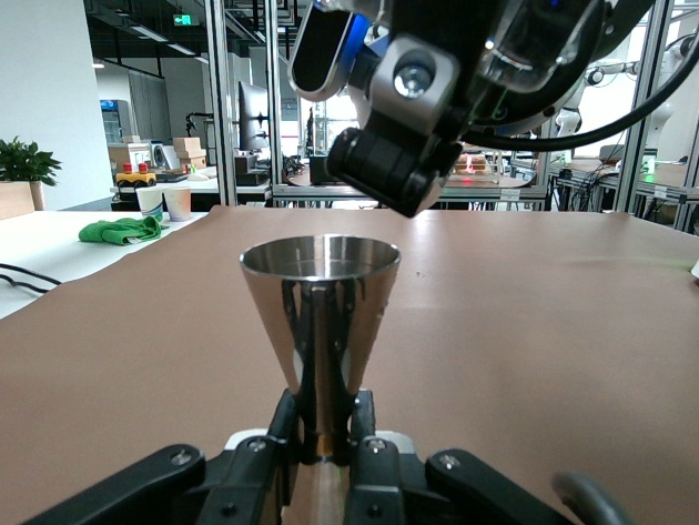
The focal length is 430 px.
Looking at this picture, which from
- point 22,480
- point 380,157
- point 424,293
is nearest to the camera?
point 380,157

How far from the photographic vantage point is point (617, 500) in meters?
0.26

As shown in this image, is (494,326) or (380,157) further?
(494,326)

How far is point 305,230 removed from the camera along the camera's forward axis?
101.0cm

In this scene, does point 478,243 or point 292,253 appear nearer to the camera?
point 292,253

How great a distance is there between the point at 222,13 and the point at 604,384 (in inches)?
47.54

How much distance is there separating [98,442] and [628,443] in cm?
38.9

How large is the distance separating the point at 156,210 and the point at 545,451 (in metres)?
1.12

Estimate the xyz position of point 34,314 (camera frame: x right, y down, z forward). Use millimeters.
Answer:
(-392, 65, 534)

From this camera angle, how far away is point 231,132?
1229 mm

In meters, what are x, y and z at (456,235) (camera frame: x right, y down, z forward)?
(0.237, -0.059, 0.951)

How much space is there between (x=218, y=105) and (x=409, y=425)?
1.10 meters

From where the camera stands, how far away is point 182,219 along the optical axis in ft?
3.83

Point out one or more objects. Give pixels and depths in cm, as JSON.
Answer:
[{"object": "jigger", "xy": [320, 306], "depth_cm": 10.6}, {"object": "green cloth", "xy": [120, 230], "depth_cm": 95.7}]

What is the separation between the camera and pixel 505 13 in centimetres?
13.7

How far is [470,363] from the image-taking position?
1.382 feet

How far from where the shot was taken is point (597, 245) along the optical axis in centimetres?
87.4

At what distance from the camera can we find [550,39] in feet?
0.45
